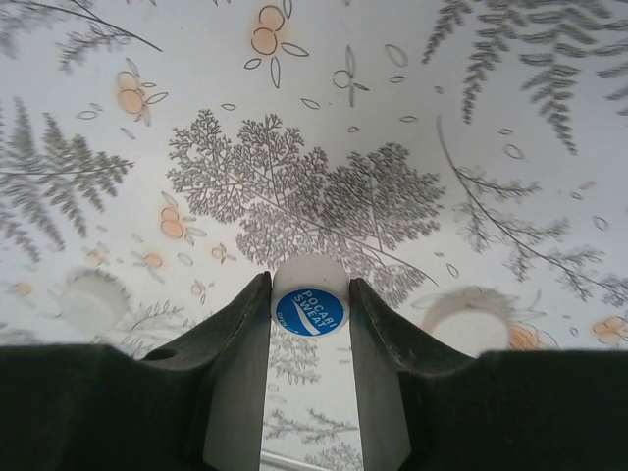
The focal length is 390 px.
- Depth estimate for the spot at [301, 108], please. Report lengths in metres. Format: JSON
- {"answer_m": 0.152}
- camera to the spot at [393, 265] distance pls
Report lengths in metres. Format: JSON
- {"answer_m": 0.183}
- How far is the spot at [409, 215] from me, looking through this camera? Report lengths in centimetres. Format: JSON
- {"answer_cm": 16.9}
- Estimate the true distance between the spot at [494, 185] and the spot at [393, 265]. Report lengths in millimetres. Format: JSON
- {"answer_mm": 56}
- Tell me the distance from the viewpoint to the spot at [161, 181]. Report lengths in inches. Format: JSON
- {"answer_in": 6.9}
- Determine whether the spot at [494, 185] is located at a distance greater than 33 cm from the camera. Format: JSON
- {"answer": false}
